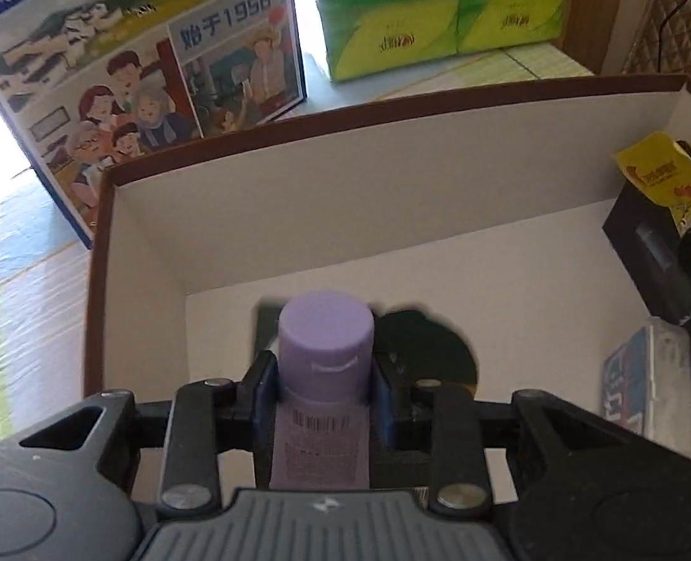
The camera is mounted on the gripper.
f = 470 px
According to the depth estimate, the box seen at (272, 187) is 23 centimeters from the camera.
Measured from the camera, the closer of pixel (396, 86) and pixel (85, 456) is pixel (85, 456).
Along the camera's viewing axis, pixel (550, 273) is 28 centimeters out.
